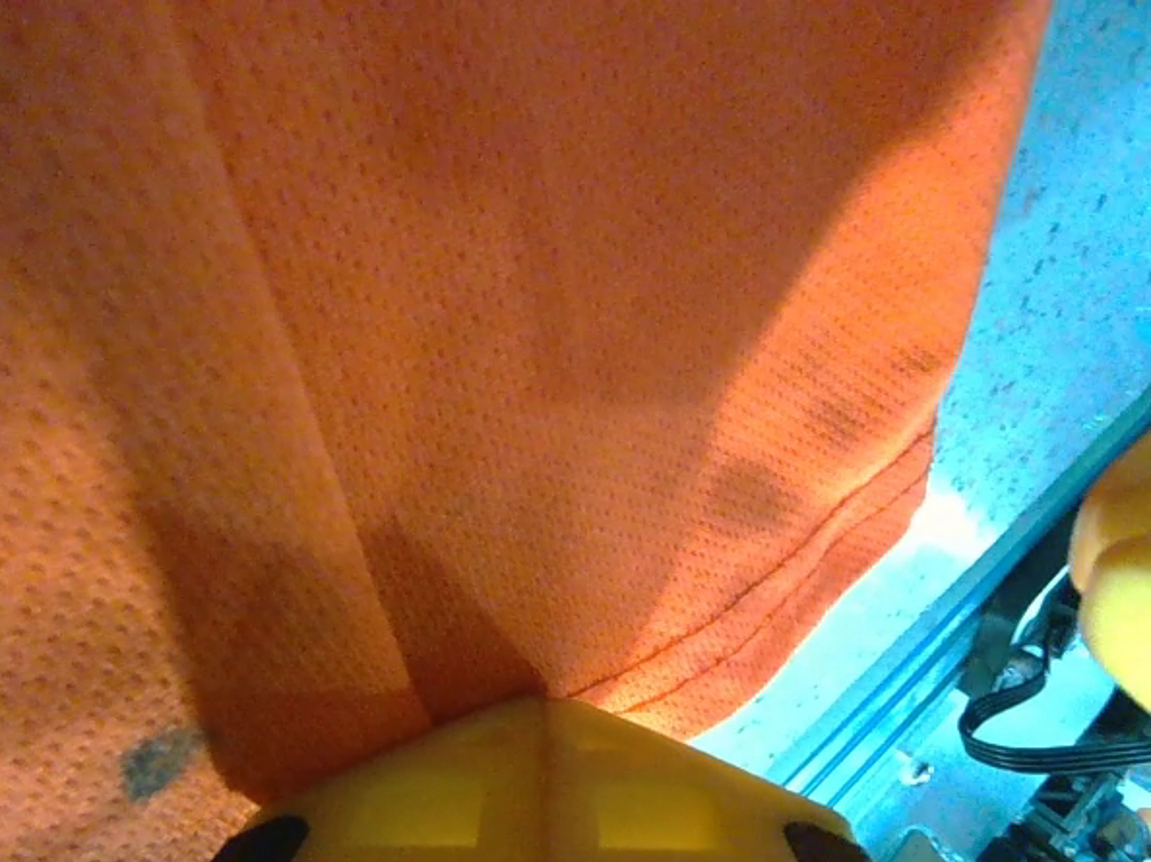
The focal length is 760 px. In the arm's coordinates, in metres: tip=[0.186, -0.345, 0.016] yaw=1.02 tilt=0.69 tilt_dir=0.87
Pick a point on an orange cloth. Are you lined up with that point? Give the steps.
Orange cloth: at (396, 367)
Where the gripper would land if lowered vertically: (532, 732)
Error right in the picture ≈ -0.012 m
Error up in the picture ≈ 0.054 m
Picture right, in the arm's axes = (cos(yaw), sin(yaw)) = (cos(1.02), sin(1.02)) = (0.523, 0.852)
Picture up, in the arm's axes = (-sin(yaw), cos(yaw)) = (-0.852, 0.523)
Move = error right * picture right + error up * picture up = -0.012 * (0.523, 0.852) + 0.054 * (-0.852, 0.523) = (-0.052, 0.018) m
Target = tip + move = (0.186, -0.345) + (-0.052, 0.018) = (0.134, -0.327) m
Length of the move = sqrt((-0.052)^2 + 0.018^2) = 0.055 m
Lined up (within 0.02 m)? 0.055 >= 0.02, so no
